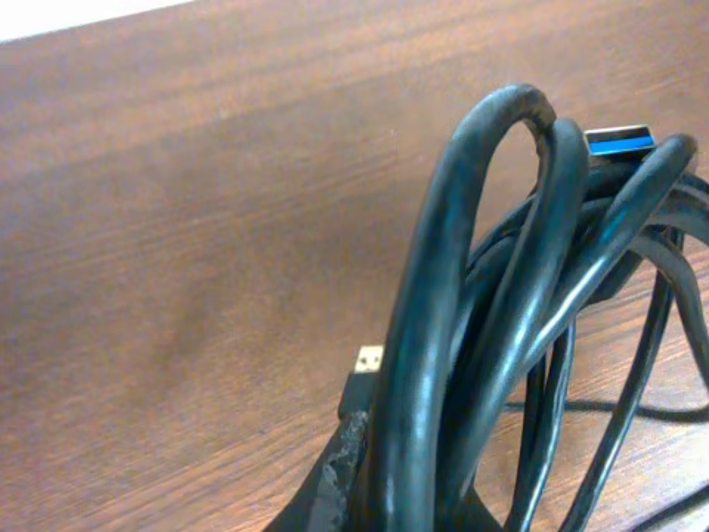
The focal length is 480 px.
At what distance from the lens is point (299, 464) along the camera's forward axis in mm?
284

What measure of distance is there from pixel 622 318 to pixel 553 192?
0.933ft

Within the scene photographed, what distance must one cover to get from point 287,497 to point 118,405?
0.384ft

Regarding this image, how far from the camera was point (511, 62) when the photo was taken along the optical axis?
409 millimetres

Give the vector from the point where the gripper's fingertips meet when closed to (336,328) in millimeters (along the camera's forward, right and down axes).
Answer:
(223, -20, 7)

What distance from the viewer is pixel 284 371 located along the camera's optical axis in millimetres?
307

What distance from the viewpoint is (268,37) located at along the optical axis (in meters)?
0.43

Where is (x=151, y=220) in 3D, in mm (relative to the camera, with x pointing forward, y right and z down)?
(356, -144, -32)

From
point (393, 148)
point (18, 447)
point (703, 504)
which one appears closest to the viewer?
point (703, 504)

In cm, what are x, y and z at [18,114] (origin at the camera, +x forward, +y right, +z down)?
(40.0, -26.2, -11.9)

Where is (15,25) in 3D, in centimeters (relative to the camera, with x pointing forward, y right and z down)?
(42.6, -28.1, -20.0)

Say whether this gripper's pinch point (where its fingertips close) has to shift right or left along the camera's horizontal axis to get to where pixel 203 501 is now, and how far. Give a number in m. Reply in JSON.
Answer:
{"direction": "left", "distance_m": 0.093}

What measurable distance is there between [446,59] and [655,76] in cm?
18.7

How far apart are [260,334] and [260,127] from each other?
169 mm

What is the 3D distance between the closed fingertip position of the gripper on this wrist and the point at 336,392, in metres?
0.21

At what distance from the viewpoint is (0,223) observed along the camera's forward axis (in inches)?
14.15

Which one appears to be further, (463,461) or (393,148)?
(393,148)

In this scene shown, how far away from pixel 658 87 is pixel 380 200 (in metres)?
0.27

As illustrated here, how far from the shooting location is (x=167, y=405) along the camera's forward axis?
30.2cm

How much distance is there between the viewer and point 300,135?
1.259 feet

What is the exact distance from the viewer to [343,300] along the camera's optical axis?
32.5 centimetres

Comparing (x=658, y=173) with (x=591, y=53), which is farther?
(x=591, y=53)

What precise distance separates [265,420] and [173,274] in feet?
0.39

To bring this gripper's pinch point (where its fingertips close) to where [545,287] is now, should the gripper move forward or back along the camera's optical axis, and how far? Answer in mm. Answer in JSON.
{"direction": "back", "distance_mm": 25}

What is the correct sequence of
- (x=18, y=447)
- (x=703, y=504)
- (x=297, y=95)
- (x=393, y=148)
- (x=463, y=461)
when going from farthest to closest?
(x=297, y=95) > (x=393, y=148) > (x=18, y=447) > (x=703, y=504) > (x=463, y=461)

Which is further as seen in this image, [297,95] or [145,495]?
[297,95]

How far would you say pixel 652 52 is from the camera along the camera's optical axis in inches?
16.19
